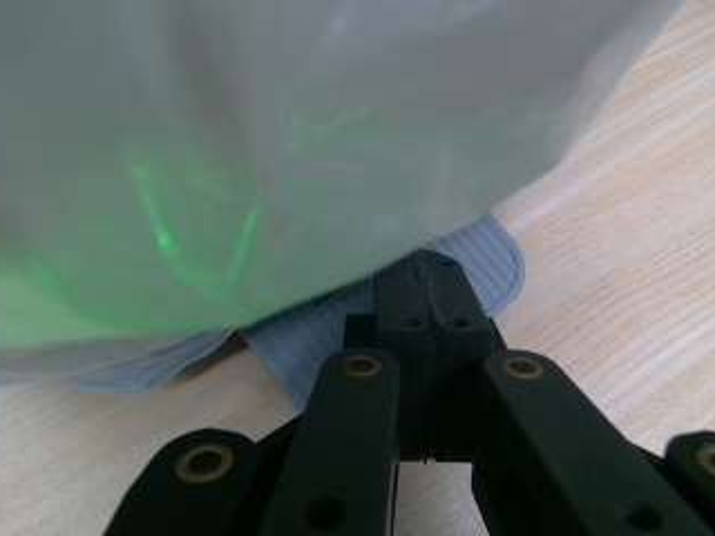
### Give me the range from the camera to the ribbed blue-grey pedal near <492, 253>. A rough figure will do.
12cm

### Give me the difference in range between the point at <649, 266> and the point at <215, 412>, the first being farther. A rough figure will do.
2cm

### Which is further off, the point at <459, 304> or the point at <153, 385>?
The point at <153, 385>

